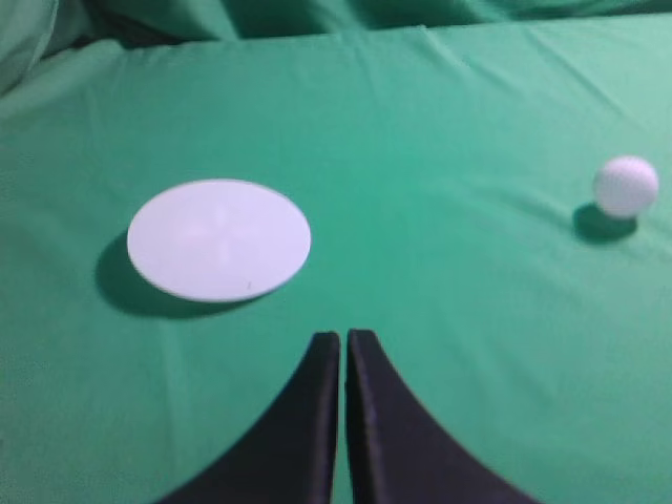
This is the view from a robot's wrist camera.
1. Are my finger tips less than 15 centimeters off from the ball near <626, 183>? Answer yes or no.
no
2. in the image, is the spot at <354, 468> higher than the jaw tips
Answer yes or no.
no
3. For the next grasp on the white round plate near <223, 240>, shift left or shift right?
left
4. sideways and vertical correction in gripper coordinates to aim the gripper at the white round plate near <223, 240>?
8.0 centimeters left, 5.6 centimeters down
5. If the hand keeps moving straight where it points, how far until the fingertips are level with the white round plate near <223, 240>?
~22.2 centimeters
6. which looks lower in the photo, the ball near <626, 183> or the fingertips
the fingertips
